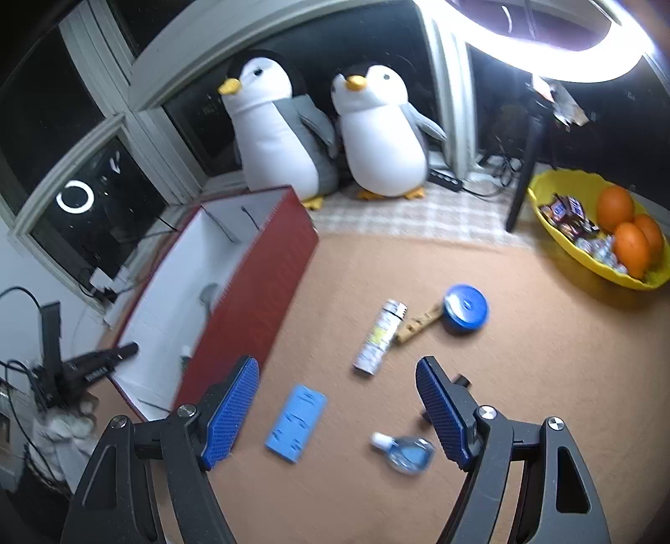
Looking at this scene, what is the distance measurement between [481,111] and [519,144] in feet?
0.278

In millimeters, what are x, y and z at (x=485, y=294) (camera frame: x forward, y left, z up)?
(252, -165, -4)

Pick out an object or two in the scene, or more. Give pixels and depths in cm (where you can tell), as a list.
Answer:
- wooden clip (419, 324): 24.7 cm
- blue round tin (466, 309): 23.4 cm
- clear small bottle (404, 452)
- yellow bowl (586, 247)
- box (256, 289): 25.8 cm
- blue flat block (296, 423): 23.2 cm

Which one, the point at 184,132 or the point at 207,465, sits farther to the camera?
the point at 184,132

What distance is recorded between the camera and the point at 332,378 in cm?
25.5

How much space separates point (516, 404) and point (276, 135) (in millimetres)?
453

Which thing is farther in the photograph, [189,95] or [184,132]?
[184,132]

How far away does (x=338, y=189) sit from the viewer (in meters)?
0.439

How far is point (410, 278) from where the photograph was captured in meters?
0.293

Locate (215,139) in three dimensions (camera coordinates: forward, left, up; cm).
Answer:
(52.7, 30.9, 38.8)

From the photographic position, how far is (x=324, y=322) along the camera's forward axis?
29.5 centimetres

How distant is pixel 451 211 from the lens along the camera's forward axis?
0.333 meters

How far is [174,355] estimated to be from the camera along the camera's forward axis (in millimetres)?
335

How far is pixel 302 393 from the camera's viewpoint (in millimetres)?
249

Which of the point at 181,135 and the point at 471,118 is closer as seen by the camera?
the point at 471,118

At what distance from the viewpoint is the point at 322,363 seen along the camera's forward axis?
268mm

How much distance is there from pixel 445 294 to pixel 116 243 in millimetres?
787

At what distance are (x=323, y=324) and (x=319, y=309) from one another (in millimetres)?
22
